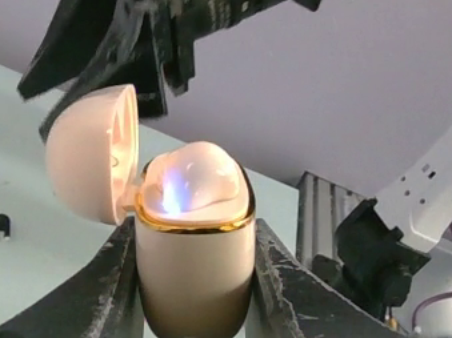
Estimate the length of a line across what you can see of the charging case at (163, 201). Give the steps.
True size: about 5.1 cm
Opposite edges: (88, 94), (245, 318)
Size in pixels = sqrt((245 - 88)^2 + (318 - 94)^2) = 274 px
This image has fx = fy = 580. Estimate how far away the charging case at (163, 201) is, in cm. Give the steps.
Depth = focal length * true size / size in pixels = 580 * 5.1 / 274 = 10.8 cm
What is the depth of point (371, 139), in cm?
87.8
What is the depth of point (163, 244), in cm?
9.8
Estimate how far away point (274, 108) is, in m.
0.882
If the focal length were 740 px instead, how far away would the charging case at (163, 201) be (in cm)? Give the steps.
Depth = focal length * true size / size in pixels = 740 * 5.1 / 274 = 13.8 cm
